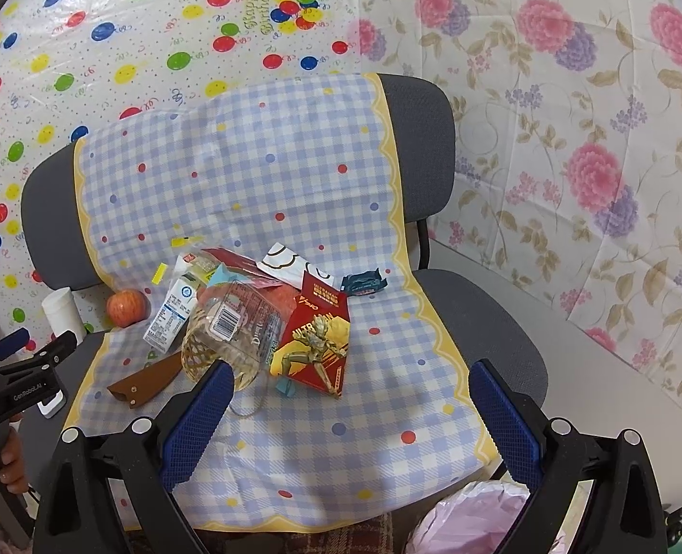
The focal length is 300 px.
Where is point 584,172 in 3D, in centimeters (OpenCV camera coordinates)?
(39.5, -17.3, 33.8)

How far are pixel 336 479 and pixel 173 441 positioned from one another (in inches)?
9.43

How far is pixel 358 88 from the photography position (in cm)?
42.9

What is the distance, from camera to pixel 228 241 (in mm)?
482

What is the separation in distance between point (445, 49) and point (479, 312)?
530mm

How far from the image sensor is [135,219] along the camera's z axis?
1.320ft

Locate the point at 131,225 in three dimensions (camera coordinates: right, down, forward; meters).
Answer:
(-0.356, -0.088, 0.404)

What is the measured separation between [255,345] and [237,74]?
1.942 feet

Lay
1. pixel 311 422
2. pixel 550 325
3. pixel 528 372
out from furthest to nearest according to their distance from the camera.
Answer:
pixel 550 325, pixel 528 372, pixel 311 422

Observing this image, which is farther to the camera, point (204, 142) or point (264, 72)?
point (264, 72)

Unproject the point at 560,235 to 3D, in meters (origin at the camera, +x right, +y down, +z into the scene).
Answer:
(0.393, -0.076, 0.421)

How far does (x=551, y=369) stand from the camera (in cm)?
50.9

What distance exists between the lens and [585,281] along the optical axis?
1.307ft

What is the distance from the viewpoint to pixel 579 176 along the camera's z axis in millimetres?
350

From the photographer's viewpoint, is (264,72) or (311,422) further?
(264,72)

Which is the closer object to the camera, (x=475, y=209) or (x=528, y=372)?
(x=528, y=372)

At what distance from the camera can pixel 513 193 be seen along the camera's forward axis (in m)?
0.478

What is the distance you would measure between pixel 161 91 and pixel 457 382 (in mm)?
748

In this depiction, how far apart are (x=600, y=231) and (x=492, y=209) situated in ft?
0.771

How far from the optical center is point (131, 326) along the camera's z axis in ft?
1.453

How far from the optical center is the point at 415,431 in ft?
0.900

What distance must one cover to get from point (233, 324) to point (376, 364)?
0.180 metres

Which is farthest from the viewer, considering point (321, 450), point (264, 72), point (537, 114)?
point (264, 72)
